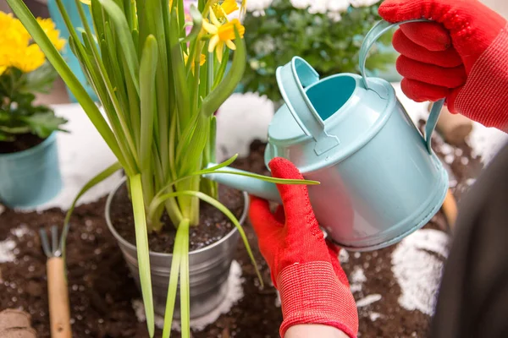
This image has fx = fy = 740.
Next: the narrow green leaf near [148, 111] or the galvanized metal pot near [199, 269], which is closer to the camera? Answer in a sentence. Checking the narrow green leaf near [148, 111] against the galvanized metal pot near [199, 269], the one with less depth is the narrow green leaf.
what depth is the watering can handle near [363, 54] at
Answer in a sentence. In this image, the depth of the watering can handle near [363, 54] is roughly 593 millimetres.
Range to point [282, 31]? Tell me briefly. Measured from the camera, point [282, 31] is 879 millimetres away.
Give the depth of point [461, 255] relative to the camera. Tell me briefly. The distance between the lens and point [461, 255] is 551 millimetres.
